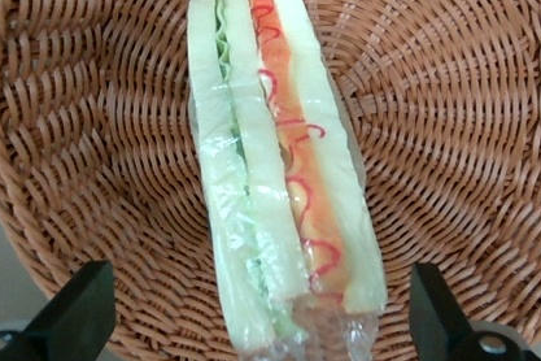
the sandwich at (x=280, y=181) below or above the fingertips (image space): above
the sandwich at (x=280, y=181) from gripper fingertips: 3.1 centimeters
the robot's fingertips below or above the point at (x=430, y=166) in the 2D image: below
